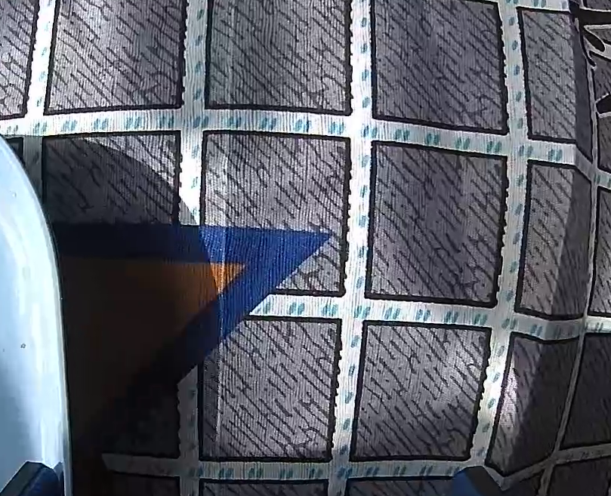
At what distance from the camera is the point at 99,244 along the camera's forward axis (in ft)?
0.37

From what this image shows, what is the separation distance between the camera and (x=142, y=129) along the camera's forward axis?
11.3 centimetres

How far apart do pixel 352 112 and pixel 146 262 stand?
0.07 meters

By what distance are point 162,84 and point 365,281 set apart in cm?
7.4

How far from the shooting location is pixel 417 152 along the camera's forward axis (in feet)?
0.39

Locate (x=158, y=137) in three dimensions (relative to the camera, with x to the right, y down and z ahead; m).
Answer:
(-0.037, -0.029, 0.114)

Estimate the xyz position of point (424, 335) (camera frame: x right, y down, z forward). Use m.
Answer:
(0.032, 0.022, 0.119)

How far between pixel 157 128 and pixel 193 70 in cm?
1.8

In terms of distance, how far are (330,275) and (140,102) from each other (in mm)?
67

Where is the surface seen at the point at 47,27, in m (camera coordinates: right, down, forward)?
(-0.072, -0.069, 0.111)

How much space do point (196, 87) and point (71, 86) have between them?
36 mm

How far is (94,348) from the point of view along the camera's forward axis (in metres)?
0.11

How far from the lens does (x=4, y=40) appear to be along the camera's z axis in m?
0.11

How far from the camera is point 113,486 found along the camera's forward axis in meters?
0.11

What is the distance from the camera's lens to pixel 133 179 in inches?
4.45

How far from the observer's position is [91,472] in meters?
0.11

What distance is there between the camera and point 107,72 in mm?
113

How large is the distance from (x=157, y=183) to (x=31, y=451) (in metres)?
0.08
